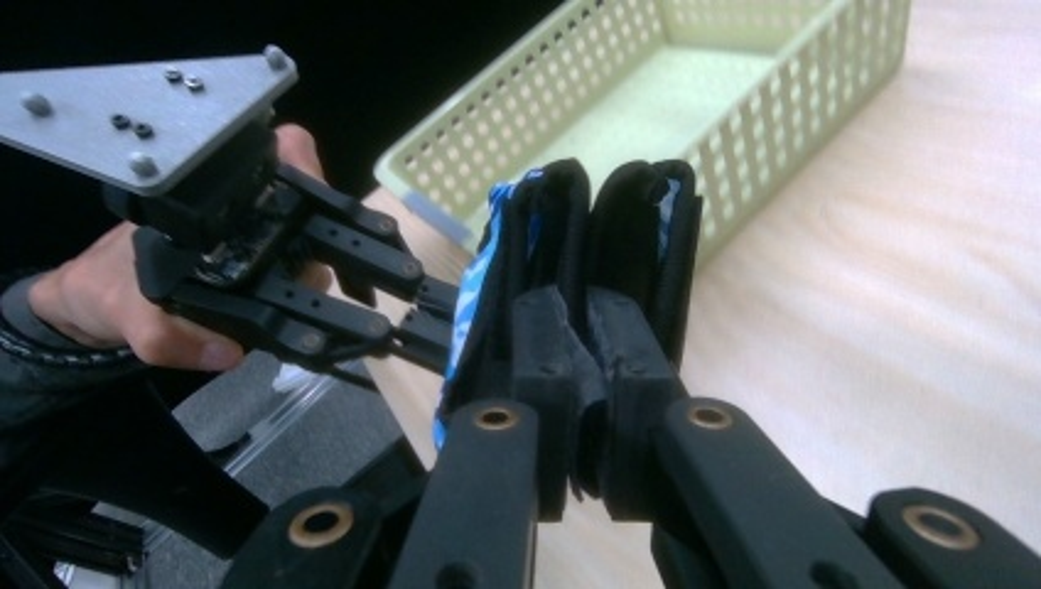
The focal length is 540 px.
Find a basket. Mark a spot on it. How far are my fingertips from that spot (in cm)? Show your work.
Where the fingertips would meet: at (561, 325), depth ≈ 11.2 cm
Basket: at (720, 84), depth ≈ 39.3 cm
Ahead = object depth - fingertip depth = 39.3 - 11.2 = 28.1 cm
Right of the fingertips ≈ 14.0 cm
Down from the fingertips ≈ -16.1 cm
Distance = √(ahead² + right² + down²) = √(28.1² + 14.0² + (-16.1)²) = 35.3 cm
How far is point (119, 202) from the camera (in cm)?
16.2
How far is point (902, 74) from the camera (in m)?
0.322
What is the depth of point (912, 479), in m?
0.197
